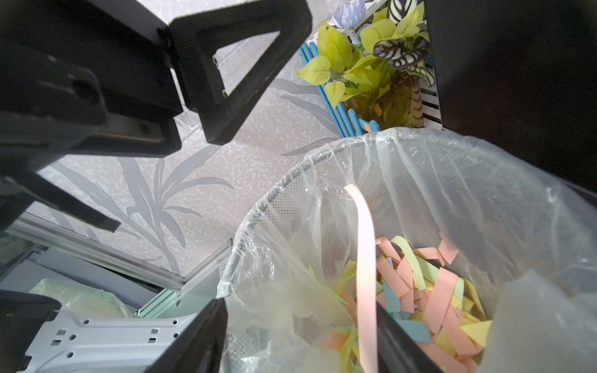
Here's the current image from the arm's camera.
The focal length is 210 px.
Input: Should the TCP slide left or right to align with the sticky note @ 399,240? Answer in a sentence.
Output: The side of the gripper that the sticky note @ 399,240 is on is the right.
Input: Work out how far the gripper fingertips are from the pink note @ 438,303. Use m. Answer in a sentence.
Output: The separation between the fingertips and the pink note @ 438,303 measures 0.260 metres.
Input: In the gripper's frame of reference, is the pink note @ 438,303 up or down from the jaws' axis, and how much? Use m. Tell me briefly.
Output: Move 0.149 metres down.
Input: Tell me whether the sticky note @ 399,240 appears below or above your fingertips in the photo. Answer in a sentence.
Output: The sticky note @ 399,240 appears above the fingertips in the photo.
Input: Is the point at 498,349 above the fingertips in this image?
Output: No.
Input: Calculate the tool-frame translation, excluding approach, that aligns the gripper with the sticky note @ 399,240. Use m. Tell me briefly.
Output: Shift 0.151 metres right and 0.107 metres down.
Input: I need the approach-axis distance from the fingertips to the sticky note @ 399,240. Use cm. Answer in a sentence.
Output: In the pointing direction, the distance still to close between the jaws and the sticky note @ 399,240 is 17.4 centimetres.
